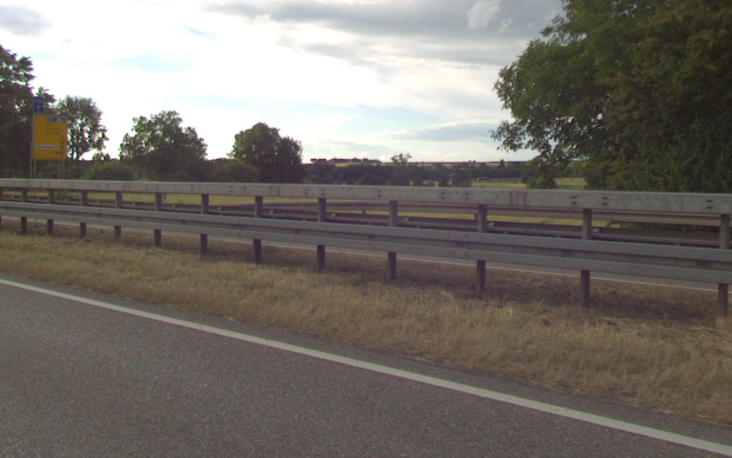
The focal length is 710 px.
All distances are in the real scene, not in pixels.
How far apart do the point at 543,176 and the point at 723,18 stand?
39.4 ft

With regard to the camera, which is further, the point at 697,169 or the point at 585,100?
the point at 585,100

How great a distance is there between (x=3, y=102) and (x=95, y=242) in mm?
35105

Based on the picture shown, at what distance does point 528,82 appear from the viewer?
81.7 ft

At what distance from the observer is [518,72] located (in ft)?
88.5

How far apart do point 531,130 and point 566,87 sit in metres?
3.80

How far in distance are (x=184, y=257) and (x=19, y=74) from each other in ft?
143

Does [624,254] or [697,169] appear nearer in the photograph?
[624,254]

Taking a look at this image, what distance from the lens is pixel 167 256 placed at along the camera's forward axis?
11168 millimetres

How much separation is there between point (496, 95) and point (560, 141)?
127 inches

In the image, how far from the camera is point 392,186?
9.31m

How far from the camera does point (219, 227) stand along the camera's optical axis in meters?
11.3

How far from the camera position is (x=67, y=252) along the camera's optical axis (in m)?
11.2

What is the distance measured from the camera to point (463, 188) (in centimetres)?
865

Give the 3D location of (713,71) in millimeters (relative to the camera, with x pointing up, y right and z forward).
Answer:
(3840, 8646, 17967)

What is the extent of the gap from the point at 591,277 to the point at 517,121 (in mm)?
18366

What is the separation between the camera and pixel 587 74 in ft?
77.6

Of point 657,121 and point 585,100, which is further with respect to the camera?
point 585,100

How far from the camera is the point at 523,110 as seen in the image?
25.3m

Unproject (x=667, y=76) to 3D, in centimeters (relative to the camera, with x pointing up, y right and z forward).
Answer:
(380, 768, 1835)

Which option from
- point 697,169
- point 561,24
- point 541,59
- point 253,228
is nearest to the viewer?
point 253,228

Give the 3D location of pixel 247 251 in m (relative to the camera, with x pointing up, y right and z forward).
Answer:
(-0.36, -2.02, 12.14)

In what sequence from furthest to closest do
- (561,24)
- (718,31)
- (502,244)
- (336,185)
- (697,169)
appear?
1. (561,24)
2. (697,169)
3. (718,31)
4. (336,185)
5. (502,244)
